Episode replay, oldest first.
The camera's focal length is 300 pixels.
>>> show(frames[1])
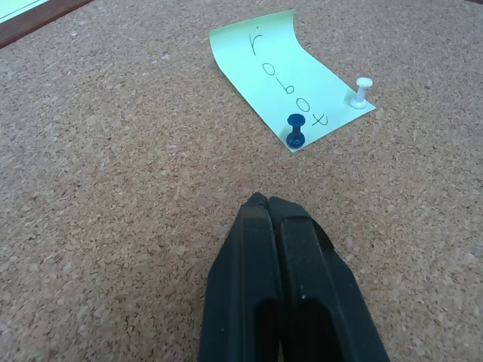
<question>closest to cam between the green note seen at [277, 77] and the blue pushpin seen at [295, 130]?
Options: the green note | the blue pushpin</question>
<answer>the blue pushpin</answer>
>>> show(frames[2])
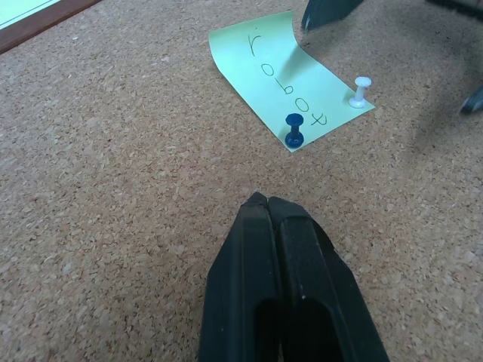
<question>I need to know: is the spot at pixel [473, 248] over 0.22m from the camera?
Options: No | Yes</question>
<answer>No</answer>
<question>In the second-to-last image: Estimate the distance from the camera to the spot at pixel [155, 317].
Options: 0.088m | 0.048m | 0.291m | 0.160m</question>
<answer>0.088m</answer>
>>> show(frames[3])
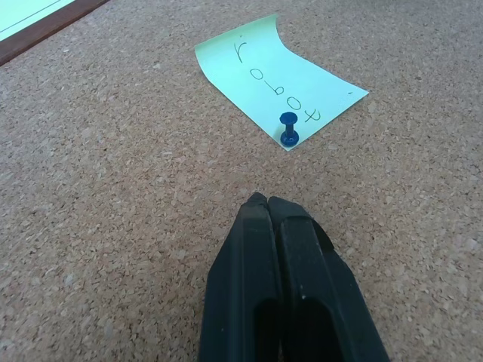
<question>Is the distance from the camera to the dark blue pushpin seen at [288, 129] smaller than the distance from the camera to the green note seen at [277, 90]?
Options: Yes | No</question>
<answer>Yes</answer>
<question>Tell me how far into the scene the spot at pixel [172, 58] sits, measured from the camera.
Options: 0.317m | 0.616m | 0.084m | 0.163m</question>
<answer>0.163m</answer>
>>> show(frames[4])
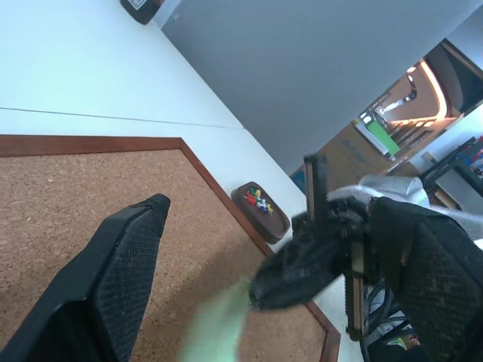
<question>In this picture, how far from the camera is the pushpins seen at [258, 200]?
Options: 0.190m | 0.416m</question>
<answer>0.416m</answer>
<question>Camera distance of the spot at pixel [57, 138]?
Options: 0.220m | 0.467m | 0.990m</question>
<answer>0.220m</answer>
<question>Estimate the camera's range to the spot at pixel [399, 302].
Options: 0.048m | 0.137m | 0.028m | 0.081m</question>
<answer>0.081m</answer>
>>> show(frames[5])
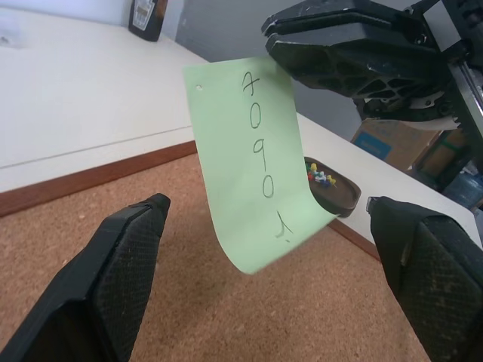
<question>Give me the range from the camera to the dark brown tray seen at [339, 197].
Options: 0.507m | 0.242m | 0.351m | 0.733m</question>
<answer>0.351m</answer>
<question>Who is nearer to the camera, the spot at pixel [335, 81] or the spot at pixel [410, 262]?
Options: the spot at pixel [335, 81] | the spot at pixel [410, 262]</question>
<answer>the spot at pixel [410, 262]</answer>
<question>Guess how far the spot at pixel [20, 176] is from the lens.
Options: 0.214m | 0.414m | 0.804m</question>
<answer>0.214m</answer>
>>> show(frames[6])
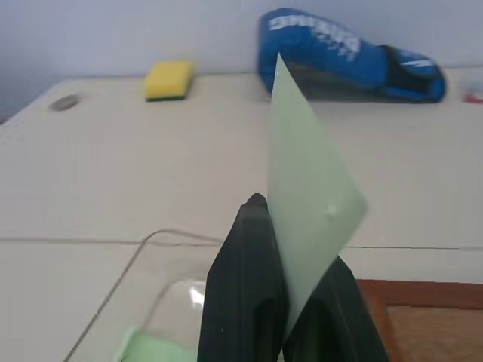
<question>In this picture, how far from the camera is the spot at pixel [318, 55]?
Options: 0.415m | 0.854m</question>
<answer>0.415m</answer>
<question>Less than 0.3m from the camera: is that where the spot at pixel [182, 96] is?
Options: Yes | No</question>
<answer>No</answer>
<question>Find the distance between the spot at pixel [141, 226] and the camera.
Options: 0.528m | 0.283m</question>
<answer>0.283m</answer>
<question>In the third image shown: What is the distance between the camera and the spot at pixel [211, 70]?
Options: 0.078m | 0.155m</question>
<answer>0.155m</answer>
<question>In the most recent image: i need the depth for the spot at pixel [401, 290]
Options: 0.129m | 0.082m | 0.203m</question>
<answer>0.203m</answer>
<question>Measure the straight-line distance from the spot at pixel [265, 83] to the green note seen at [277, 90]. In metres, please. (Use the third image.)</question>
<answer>0.008m</answer>
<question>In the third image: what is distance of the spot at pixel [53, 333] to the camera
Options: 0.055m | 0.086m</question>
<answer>0.086m</answer>
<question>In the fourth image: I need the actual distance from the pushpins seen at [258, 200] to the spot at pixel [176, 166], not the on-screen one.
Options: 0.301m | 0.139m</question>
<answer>0.139m</answer>
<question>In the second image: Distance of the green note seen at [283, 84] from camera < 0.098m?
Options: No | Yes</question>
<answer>No</answer>
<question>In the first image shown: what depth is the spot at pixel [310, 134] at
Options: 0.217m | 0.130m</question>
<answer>0.130m</answer>
